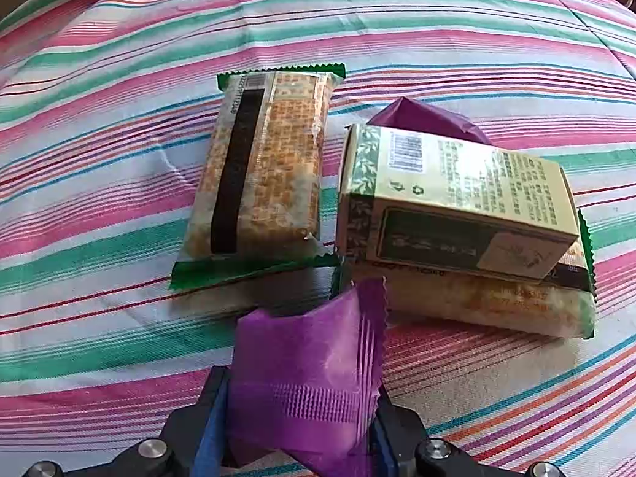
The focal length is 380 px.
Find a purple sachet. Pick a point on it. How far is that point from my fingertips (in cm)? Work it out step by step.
Where the fingertips would meet: pixel (294, 382), depth ~ 12.9 cm
Purple sachet: pixel (312, 389), depth ~ 9.0 cm
Forward = object depth - fingertip depth = 9.0 - 12.9 = -3.9 cm
Right of the fingertips ~ 0.4 cm
Down from the fingertips ~ -0.9 cm
Total distance = sqrt(forward**2 + right**2 + down**2) = sqrt((-3.9)**2 + 0.4**2 + (-0.9)**2) = 4.0 cm
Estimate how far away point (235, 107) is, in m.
0.15
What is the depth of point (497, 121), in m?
0.17
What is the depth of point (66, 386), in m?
0.13
